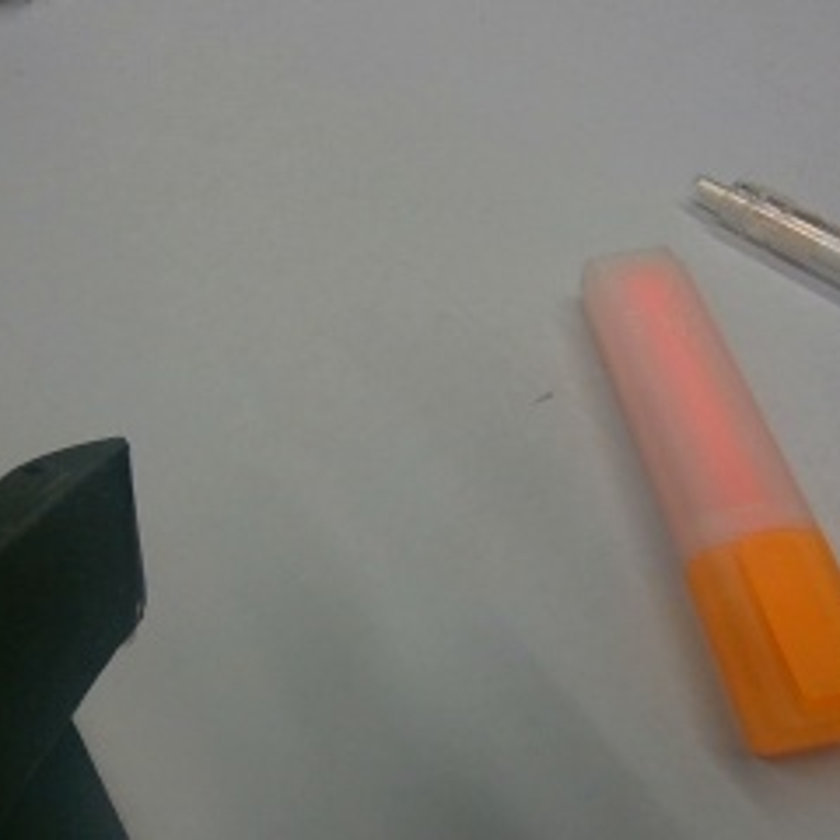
Q: The orange highlighter — depth (centimetres)?
A: Close to 12.8cm.
Q: Judging by the image, how wide do you think the orange highlighter is (centimetres)?
A: 2.7cm wide.
Q: what length is the orange highlighter
Give it in centimetres.
A: My estimate is 11.6cm.
